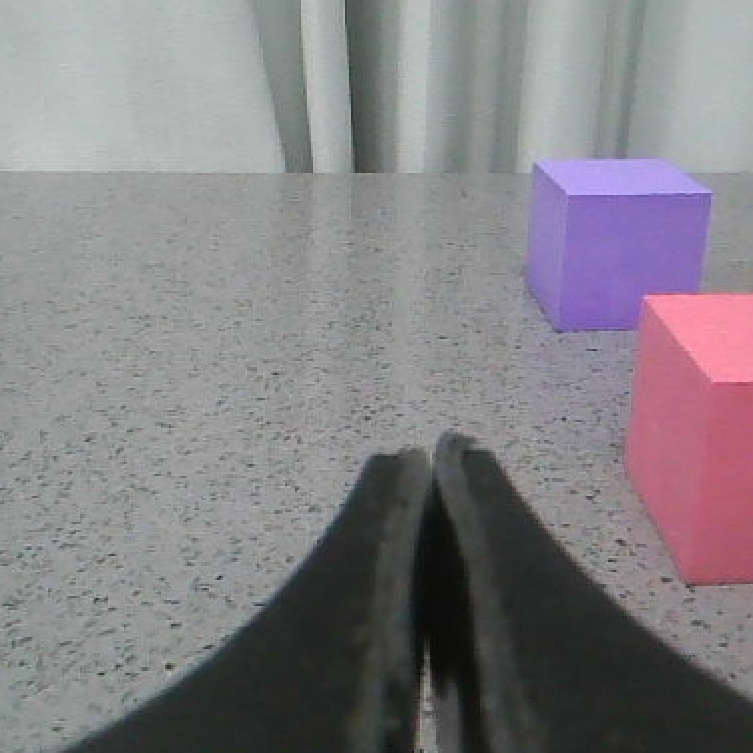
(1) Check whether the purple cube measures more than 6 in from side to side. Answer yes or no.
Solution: No.
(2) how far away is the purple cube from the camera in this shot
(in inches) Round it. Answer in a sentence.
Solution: The camera is separated from the purple cube by 16 in.
